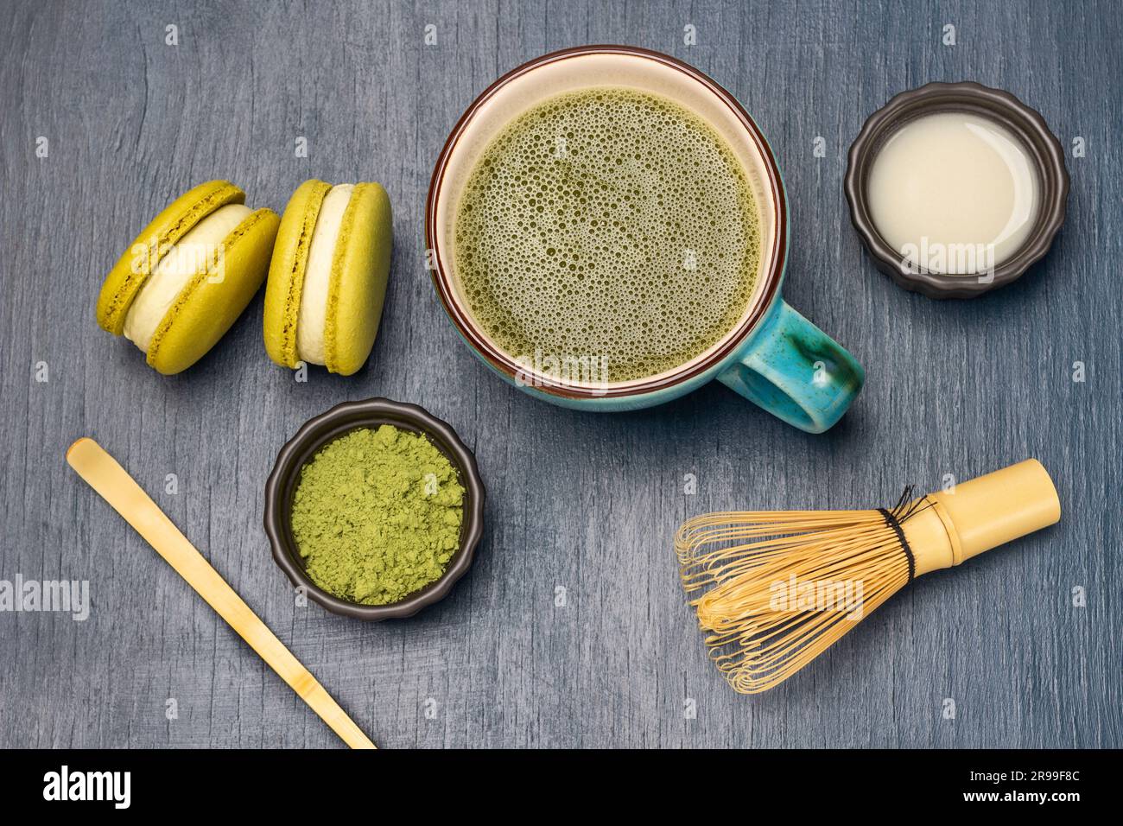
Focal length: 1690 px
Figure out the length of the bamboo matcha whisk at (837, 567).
10.4 cm.
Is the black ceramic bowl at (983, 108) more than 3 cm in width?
Yes.
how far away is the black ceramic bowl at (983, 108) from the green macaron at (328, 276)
19.1 cm.
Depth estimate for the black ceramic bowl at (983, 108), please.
48.1 cm.
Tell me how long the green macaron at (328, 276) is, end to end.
4.9 cm.
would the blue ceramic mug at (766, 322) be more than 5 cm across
Yes.
